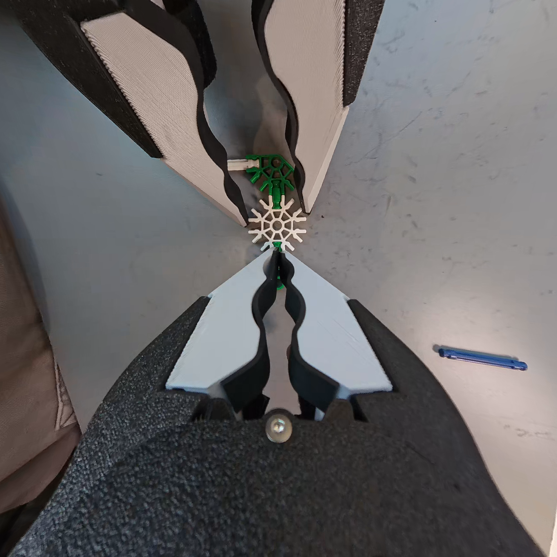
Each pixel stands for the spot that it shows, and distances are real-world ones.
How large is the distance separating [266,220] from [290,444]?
0.426 ft

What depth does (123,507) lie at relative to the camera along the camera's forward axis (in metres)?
0.041

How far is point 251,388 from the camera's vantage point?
2.85 inches

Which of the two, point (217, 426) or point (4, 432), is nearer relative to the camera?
point (217, 426)

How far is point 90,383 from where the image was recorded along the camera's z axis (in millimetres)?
191

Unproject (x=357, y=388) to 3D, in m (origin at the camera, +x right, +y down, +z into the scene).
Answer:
(0.022, 0.030, 0.064)

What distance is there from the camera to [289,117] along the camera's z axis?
98mm

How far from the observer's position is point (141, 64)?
7.1 cm

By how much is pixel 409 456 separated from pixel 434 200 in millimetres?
148

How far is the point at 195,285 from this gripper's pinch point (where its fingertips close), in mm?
65

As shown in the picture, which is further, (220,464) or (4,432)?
(4,432)

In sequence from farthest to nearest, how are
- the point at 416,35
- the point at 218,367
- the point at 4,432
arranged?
the point at 4,432 > the point at 416,35 > the point at 218,367

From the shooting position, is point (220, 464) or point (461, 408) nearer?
point (220, 464)

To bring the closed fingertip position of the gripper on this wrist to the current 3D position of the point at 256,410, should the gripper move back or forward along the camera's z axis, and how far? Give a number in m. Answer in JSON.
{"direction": "forward", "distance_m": 0.032}

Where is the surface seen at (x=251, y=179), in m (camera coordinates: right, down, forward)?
(-0.017, -0.062, 0.146)

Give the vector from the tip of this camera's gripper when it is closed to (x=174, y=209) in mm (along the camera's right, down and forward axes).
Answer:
(-71, -32, 6)

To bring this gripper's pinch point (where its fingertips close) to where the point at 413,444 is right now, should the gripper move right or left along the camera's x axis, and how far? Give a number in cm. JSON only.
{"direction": "right", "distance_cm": 3.0}

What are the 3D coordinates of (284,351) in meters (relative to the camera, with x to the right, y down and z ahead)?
(0.004, 0.054, 0.174)

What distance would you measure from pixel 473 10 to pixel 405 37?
0.035m

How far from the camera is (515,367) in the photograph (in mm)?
157

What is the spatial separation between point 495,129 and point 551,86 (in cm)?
3.3

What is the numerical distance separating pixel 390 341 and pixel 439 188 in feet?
0.389

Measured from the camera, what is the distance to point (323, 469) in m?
0.046

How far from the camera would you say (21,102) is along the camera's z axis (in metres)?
0.152

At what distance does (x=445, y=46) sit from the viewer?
0.129 m

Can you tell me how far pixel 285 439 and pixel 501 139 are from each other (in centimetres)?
19.3

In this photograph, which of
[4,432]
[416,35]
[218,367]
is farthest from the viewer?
[4,432]
